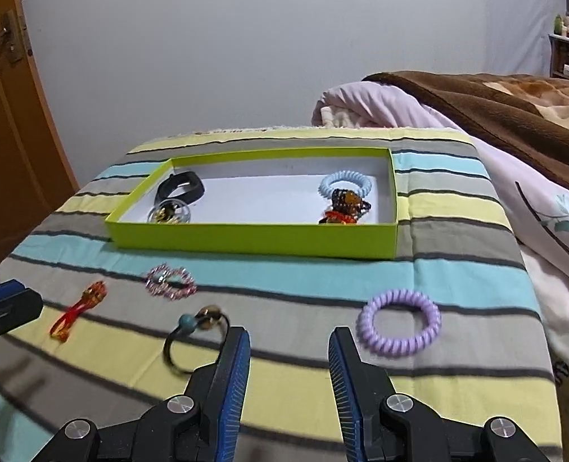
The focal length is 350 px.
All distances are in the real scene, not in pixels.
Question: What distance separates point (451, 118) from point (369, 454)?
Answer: 67.9 cm.

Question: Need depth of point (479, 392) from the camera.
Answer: 15.9 cm.

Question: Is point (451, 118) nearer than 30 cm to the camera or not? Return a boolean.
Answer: False

